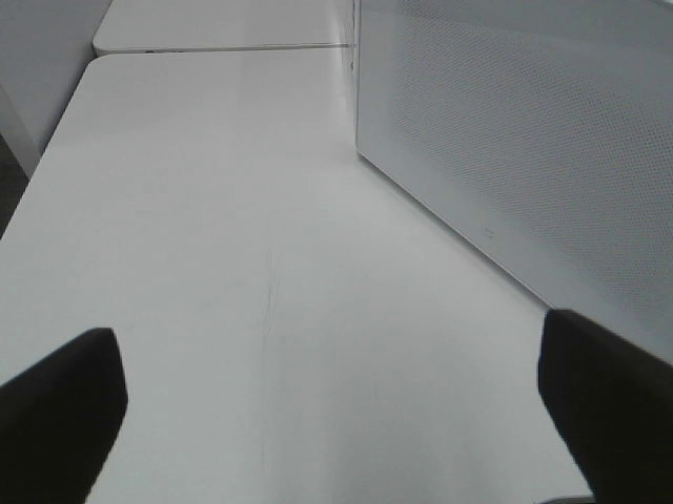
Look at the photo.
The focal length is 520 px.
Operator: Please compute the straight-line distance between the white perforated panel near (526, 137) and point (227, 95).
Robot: I get 0.424 meters.
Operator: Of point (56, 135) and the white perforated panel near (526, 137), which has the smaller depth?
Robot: The white perforated panel near (526, 137) is nearer the lens.
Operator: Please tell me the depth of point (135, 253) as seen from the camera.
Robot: That's 0.487 meters.
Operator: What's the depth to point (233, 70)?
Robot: It's about 0.714 meters away.
